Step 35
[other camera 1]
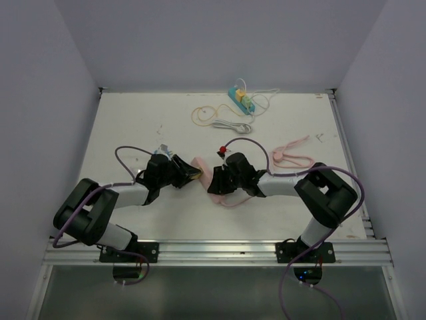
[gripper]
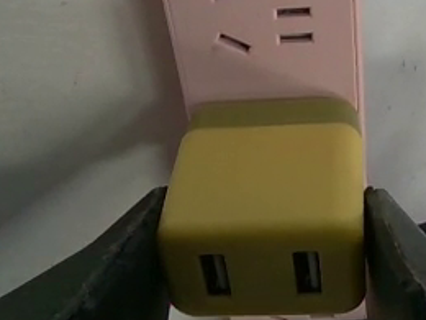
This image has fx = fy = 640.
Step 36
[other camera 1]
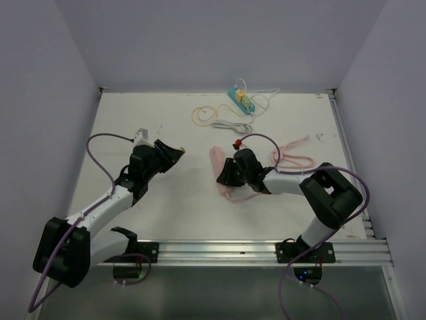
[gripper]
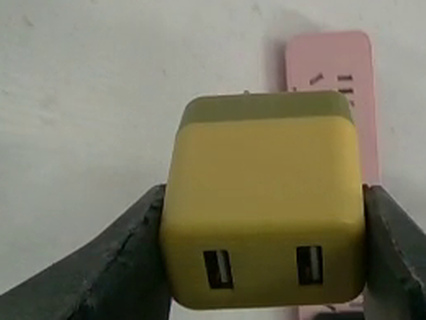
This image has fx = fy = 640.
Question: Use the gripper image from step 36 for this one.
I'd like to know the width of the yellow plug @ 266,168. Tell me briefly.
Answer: Approximately 3.9cm.

